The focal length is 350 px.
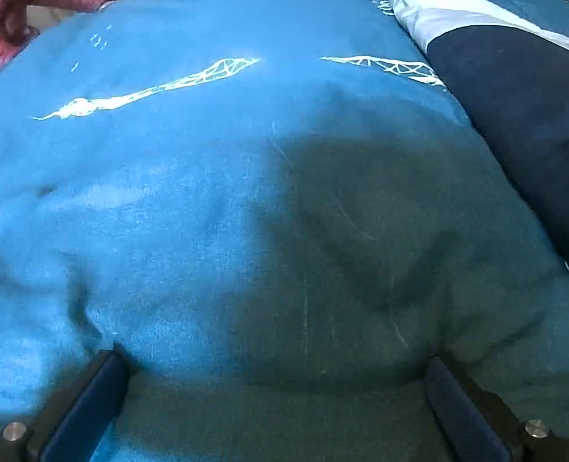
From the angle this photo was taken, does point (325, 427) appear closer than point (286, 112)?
Yes

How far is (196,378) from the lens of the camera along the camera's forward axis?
90 millimetres

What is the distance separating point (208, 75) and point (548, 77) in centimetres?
22.2

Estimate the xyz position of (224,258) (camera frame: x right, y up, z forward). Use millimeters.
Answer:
(-19, -8, 108)

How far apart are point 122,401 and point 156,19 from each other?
46.9 cm

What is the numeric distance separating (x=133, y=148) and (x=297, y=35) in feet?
0.628

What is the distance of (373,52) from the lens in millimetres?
241

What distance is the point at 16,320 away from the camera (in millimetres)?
99

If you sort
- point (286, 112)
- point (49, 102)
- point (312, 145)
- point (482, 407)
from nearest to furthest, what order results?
point (482, 407), point (312, 145), point (286, 112), point (49, 102)

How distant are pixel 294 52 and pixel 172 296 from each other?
0.730 ft

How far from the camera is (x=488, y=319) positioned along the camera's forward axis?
0.316 ft

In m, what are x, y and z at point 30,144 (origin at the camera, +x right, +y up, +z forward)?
(-0.189, 0.068, 0.210)

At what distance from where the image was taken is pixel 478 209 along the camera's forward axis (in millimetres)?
122

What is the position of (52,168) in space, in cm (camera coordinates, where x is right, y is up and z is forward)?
(-14.1, 4.0, 18.0)

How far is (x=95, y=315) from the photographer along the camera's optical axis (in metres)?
0.102

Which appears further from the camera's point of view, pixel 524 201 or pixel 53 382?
pixel 524 201

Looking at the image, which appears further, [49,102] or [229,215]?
[49,102]

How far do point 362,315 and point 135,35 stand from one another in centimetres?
42.3

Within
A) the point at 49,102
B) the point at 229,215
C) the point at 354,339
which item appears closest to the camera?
the point at 354,339

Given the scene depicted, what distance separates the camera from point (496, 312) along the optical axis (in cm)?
9.7

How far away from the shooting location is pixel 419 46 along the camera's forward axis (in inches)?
9.81

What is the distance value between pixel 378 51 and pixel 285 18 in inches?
5.55

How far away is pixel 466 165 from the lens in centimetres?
14.1
